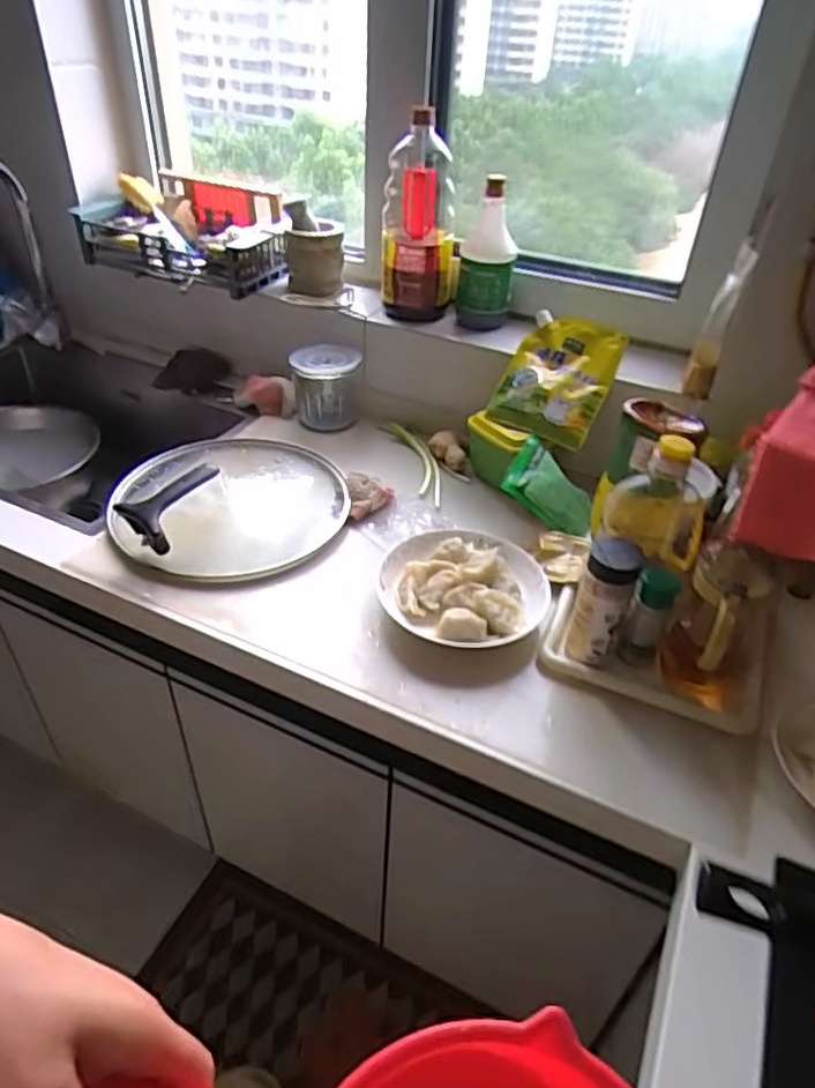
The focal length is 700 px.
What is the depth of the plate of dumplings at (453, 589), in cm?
86.7
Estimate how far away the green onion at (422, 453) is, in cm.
114.6
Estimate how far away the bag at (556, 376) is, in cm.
104.3
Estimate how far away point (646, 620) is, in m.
0.753
